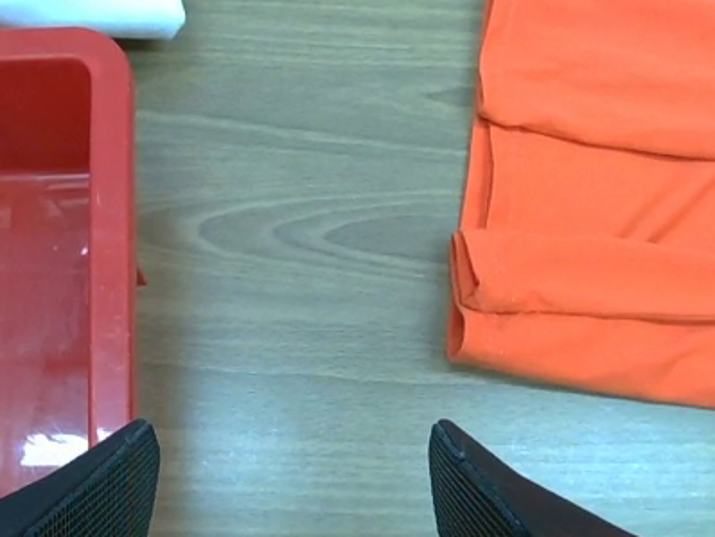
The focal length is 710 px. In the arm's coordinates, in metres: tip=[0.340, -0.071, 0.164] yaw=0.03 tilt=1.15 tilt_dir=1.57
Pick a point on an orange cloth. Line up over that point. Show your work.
Orange cloth: pixel (670, 237)
Where the gripper would land: (279, 491)
Error right in the picture ≈ 0.181 m
Error up in the picture ≈ 0.115 m
Picture right, in the arm's axes = (cos(yaw), sin(yaw)) = (cos(0.03), sin(0.03)) = (1.000, 0.030)
Picture up, in the arm's axes = (-sin(yaw), cos(yaw)) = (-0.030, 1.000)
Move = error right × picture right + error up × picture up = 0.181 × (1.000, 0.030) + 0.115 × (-0.030, 1.000) = (0.178, 0.120) m
Target = tip + move = (0.340, -0.071) + (0.178, 0.120) = (0.518, 0.049) m
Length of the move = √(0.178² + 0.120²) = 0.215 m
Lined up to begin with (within 0.02 m)? 0.215 ≥ 0.02, so no
